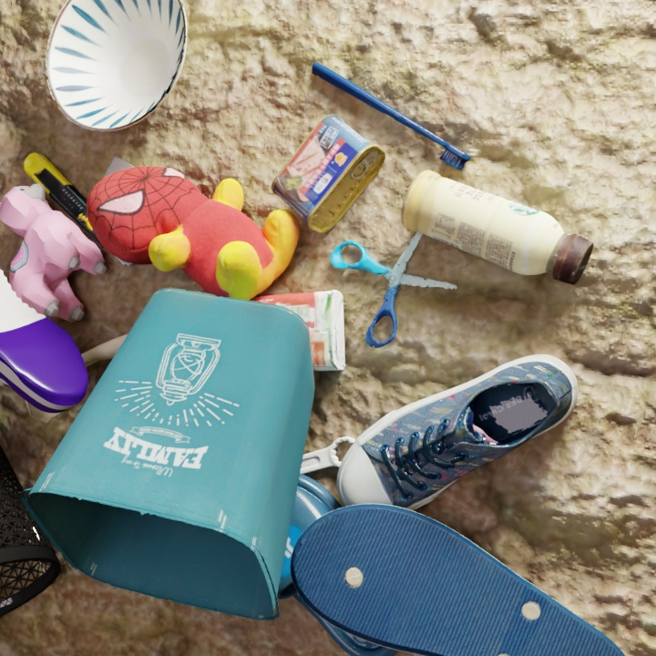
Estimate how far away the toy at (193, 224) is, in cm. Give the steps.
Opposite edges: (92, 188), (290, 263)
Physical size across the view ≈ 20.9 cm
Apparent size = sqrt((290 - 92)^2 + (263 - 188)^2) = 212 px
Focal length ≈ 840 px
Depth = focal length * physical size / apparent size = 840 * 20.9 / 212 = 82.8 cm
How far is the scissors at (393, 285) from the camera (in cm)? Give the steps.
Opposite edges: (334, 248), (393, 339)
Physical size across the view ≈ 10.3 cm
Apparent size = sqrt((393 - 334)^2 + (339 - 248)^2) = 108 px
Depth = focal length * physical size / apparent size = 840 * 10.3 / 108 = 80.1 cm
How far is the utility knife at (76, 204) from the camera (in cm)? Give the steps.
Opposite edges: (28, 154), (99, 244)
Physical size across the view ≈ 13.0 cm
Apparent size = sqrt((99 - 28)^2 + (244 - 154)^2) = 115 px
Depth = focal length * physical size / apparent size = 840 * 13.0 / 115 = 95.0 cm
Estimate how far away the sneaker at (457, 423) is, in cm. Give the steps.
Opposite edges: (340, 500), (566, 364)
Physical size across the view ≈ 22.8 cm
Apparent size = sqrt((566 - 340)^2 + (500 - 364)^2) = 264 px
Depth = focal length * physical size / apparent size = 840 * 22.8 / 264 = 72.5 cm
